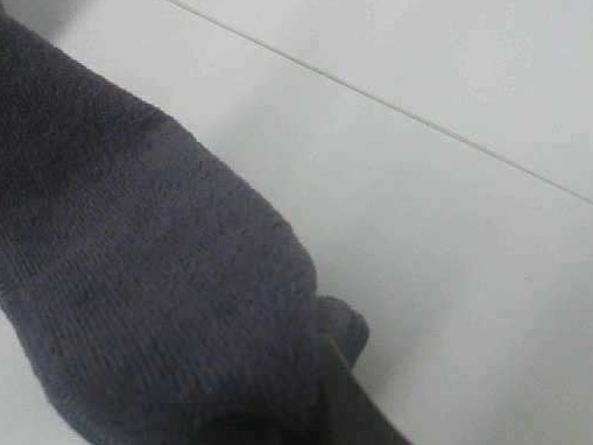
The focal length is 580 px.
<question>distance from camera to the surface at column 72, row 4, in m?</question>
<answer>0.574 m</answer>
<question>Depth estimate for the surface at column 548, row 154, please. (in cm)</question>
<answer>50.9 cm</answer>
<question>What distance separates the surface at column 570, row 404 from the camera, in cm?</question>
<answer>43.0 cm</answer>
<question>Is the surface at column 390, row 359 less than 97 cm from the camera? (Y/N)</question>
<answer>Y</answer>
